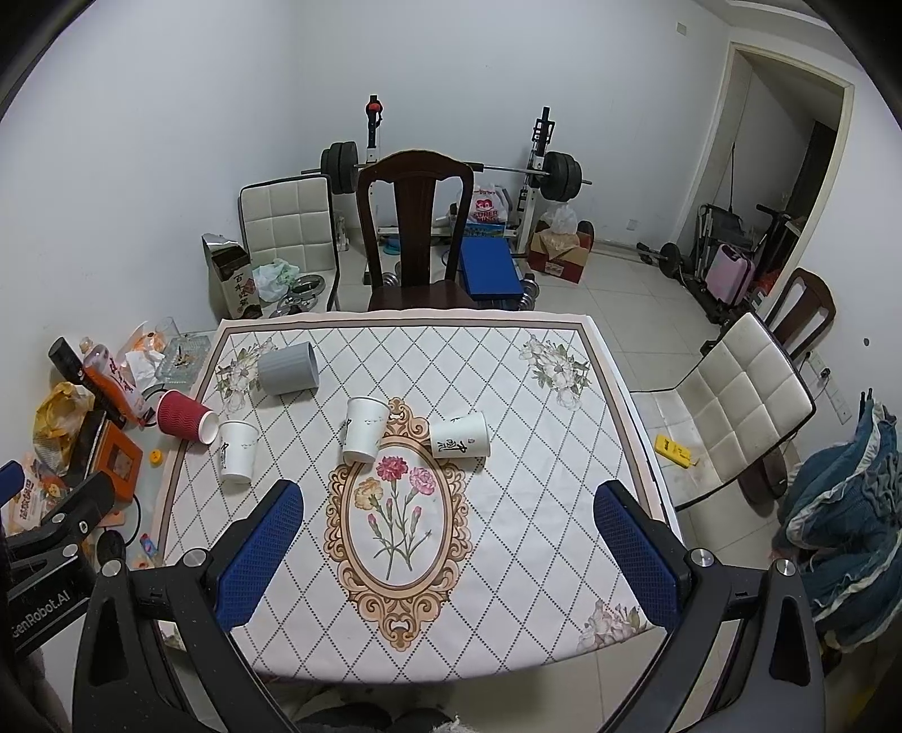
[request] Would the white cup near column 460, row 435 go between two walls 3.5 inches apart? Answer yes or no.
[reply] yes
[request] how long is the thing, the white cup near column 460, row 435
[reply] about 3.4 inches
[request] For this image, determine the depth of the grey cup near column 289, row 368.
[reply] about 20.2 inches
